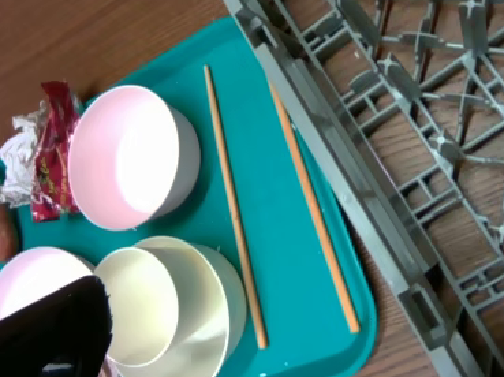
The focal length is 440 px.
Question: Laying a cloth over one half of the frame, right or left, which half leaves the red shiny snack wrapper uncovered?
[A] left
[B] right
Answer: [B] right

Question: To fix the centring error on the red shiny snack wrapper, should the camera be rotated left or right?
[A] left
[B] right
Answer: [A] left

